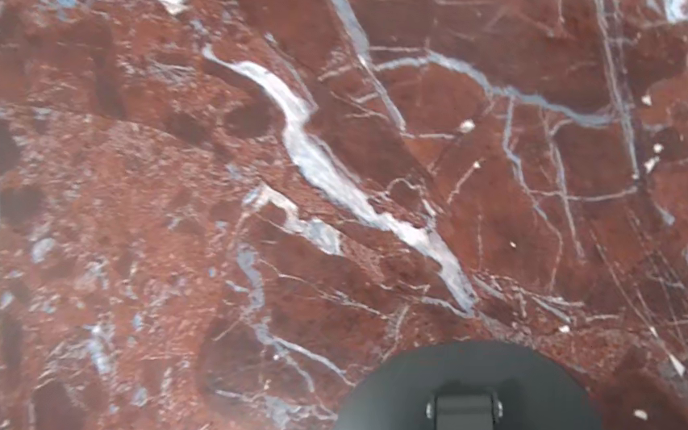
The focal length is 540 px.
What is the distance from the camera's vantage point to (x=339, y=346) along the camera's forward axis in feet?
0.554

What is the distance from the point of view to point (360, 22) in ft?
0.646

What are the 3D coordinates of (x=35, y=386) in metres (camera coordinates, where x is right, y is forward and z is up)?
(-0.096, 0.188, -0.052)

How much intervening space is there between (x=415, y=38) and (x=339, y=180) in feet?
0.176

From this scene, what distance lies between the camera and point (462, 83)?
0.182 m

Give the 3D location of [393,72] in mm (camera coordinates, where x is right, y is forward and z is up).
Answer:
(18, 189, 45)

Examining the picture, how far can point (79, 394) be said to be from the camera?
18.4 cm

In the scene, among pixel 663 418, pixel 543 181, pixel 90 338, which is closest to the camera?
pixel 663 418

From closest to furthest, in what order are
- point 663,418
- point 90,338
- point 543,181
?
point 663,418 → point 543,181 → point 90,338

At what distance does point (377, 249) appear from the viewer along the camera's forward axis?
174 mm

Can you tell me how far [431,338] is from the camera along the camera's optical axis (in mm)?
163

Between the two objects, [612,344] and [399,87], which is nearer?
[612,344]

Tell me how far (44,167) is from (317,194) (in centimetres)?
9.8

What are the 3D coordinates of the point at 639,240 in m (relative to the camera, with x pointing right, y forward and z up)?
(0.091, 0.156, -0.008)

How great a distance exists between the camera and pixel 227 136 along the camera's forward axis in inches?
7.75

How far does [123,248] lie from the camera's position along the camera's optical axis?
19.4 centimetres

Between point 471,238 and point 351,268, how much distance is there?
0.039 m

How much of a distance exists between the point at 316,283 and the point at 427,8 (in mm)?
97

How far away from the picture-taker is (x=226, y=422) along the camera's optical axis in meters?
0.171

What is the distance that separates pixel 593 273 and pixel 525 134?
0.047 metres

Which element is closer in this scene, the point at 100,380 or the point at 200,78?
the point at 100,380
